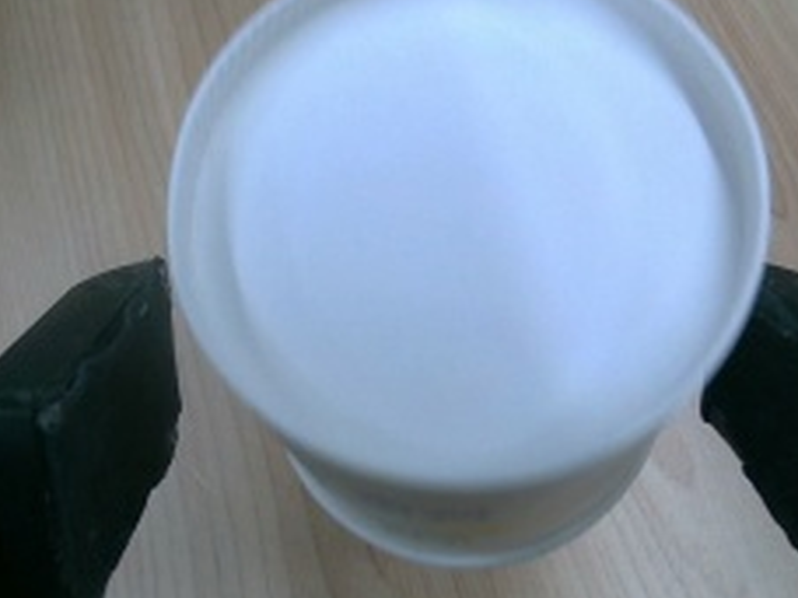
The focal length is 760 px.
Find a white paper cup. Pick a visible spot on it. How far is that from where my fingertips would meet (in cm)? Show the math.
Where the fingertips would meet: at (440, 309), depth: about 11.2 cm
White paper cup: at (470, 169), depth: about 9.0 cm
Forward = object depth - fingertip depth = 9.0 - 11.2 = -2.2 cm
Right of the fingertips: about 0.2 cm
Down from the fingertips: about -1.8 cm
Distance = sqrt(forward^2 + right^2 + down^2) = sqrt((-2.2)^2 + 0.2^2 + (-1.8)^2) = 2.8 cm
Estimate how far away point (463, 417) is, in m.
0.08
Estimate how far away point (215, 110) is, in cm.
9.1
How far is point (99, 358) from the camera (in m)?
0.07
